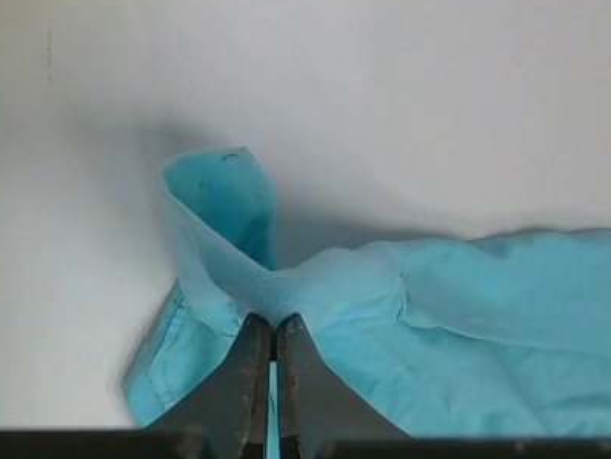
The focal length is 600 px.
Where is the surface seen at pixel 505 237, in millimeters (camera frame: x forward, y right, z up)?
(370, 122, -5)

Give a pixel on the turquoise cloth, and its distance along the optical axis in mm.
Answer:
(522, 314), 377 mm

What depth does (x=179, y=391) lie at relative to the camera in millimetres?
300

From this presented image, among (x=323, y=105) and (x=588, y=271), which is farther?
(x=588, y=271)

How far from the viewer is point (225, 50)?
0.289 meters

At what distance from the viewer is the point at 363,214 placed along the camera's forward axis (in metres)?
0.332

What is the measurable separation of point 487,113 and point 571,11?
8.2cm

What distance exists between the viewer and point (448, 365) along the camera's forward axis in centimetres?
35.7

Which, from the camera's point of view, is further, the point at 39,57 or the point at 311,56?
the point at 311,56

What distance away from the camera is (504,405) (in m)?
0.378

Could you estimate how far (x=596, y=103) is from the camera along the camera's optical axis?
0.384 meters

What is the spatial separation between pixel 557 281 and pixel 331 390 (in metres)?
0.329

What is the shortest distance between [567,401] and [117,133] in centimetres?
33.9

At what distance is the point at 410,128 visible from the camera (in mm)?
335

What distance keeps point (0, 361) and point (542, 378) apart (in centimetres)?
32.7

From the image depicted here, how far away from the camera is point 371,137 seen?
326mm

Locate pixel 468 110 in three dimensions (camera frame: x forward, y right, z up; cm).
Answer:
(34.8, 9.3, 6.8)

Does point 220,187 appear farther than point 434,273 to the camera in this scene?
No
